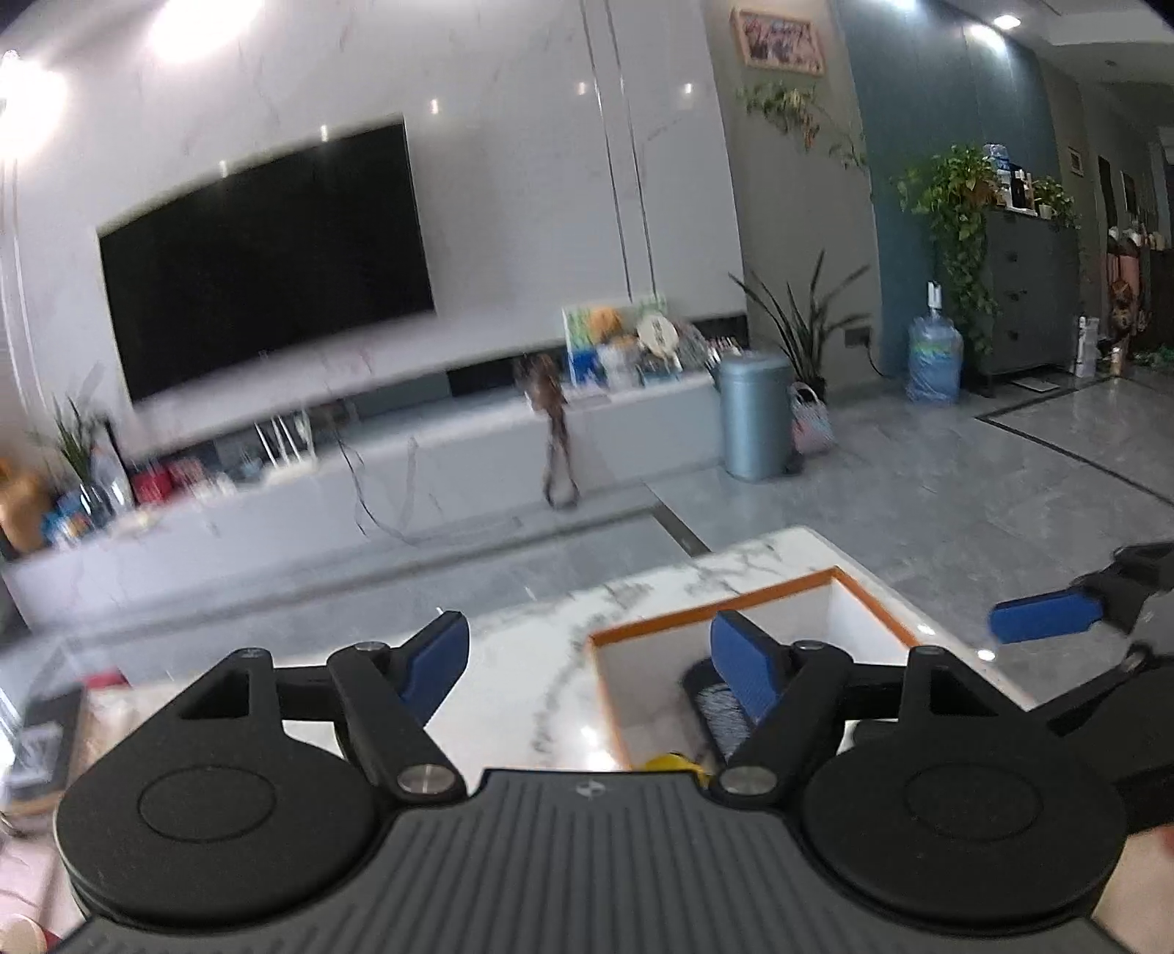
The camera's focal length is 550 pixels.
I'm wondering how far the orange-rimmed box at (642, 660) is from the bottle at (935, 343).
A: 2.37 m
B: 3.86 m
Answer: A
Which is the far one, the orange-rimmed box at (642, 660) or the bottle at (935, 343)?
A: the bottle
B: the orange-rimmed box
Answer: A
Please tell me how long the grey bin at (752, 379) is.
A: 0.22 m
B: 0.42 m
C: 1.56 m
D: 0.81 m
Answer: B
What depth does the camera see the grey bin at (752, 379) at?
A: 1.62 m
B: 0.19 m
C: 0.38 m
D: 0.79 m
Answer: A
